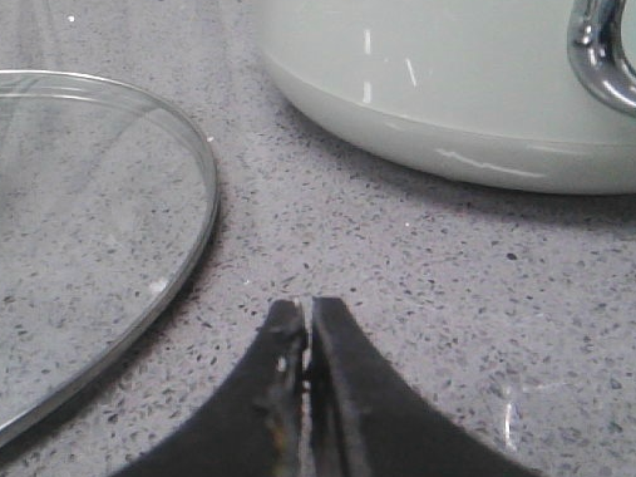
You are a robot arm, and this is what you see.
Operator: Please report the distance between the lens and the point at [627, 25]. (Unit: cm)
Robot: 16.3 cm
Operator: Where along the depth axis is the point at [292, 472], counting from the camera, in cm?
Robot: 6.9 cm
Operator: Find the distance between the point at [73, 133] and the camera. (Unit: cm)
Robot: 28.5 cm
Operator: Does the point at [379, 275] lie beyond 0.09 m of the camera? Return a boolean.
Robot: true
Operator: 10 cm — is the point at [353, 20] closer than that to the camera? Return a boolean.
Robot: false
